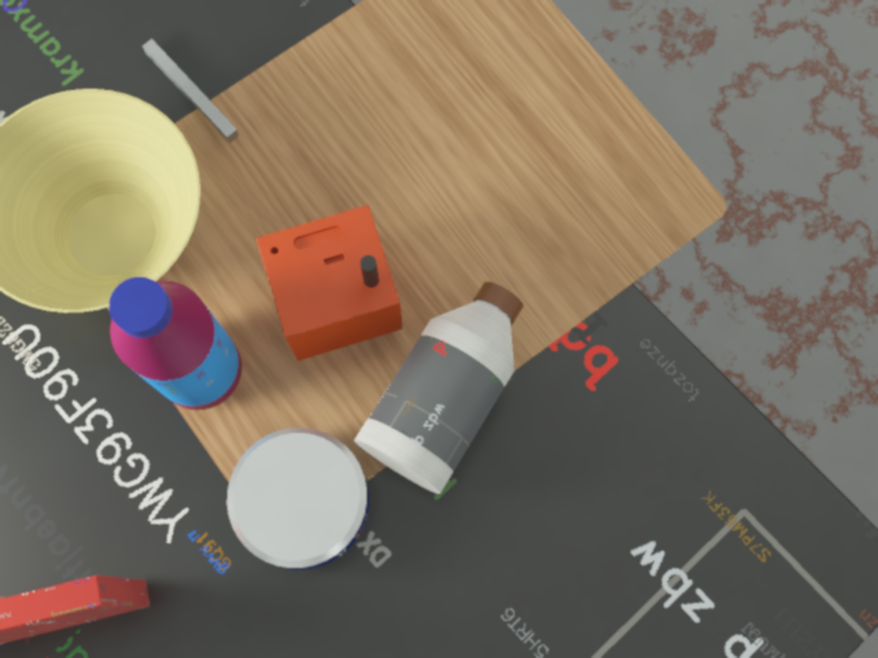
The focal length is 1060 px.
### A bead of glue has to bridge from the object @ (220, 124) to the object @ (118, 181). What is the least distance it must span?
2.1 in

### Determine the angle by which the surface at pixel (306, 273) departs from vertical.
90 deg

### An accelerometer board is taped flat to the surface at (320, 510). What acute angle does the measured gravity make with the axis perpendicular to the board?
0 deg

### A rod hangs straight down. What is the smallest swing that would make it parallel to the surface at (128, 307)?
90 deg

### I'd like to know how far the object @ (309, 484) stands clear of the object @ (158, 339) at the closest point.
1.6 in

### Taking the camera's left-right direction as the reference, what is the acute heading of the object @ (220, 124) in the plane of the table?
48 deg

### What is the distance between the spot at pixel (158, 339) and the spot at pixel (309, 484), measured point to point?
5.4 in

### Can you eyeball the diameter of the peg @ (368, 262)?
0.4 in

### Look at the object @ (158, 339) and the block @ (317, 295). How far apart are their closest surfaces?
1.4 in

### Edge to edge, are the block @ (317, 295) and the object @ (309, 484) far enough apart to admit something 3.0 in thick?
no

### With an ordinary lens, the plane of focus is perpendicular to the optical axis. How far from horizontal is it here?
15 deg

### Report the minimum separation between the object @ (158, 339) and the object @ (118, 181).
0.5 in

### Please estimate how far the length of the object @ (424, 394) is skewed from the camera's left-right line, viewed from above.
59 deg

